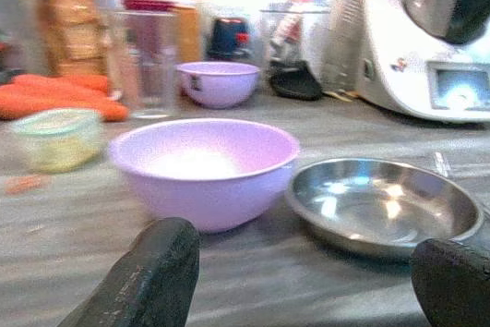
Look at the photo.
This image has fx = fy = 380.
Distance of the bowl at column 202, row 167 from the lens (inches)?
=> 13.5
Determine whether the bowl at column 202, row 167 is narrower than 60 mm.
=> no
